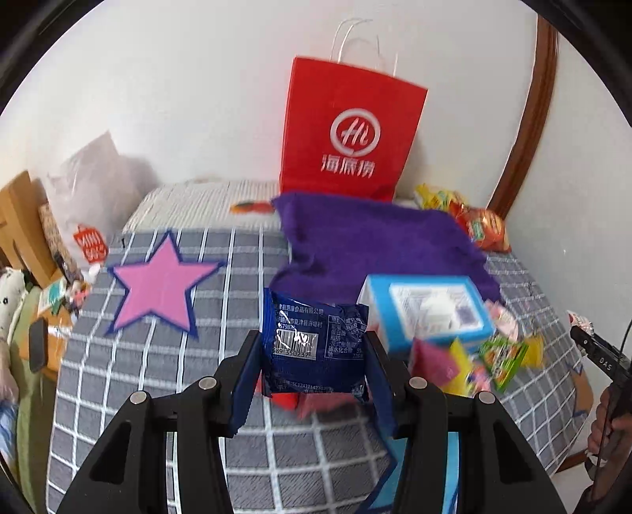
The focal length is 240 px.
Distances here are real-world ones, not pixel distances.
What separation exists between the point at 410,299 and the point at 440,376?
0.087m

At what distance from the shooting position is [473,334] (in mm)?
213

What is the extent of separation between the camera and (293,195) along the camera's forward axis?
390 mm

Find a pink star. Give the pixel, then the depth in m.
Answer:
[158,285], 0.264 m

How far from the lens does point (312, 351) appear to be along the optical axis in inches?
4.05

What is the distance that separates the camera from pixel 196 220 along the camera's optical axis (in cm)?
36.9

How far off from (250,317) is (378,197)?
33.6 centimetres

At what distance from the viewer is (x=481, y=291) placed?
304mm

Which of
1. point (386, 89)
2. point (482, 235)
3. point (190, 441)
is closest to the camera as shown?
point (190, 441)

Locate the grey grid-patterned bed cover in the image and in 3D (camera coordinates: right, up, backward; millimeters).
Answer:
(130,380), at (-179, -104, -175)

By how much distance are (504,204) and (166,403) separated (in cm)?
90.0

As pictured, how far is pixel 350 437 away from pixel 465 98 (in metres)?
0.703

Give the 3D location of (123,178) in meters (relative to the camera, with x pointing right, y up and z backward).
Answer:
(-0.380, 0.195, -0.353)

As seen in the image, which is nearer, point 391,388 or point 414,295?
point 391,388

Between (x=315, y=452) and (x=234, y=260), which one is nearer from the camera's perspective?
(x=315, y=452)

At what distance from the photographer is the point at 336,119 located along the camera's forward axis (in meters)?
0.325

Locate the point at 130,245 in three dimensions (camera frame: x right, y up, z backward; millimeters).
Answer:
(-278, 46, -295)

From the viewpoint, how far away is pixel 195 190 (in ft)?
1.428

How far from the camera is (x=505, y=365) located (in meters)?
0.215
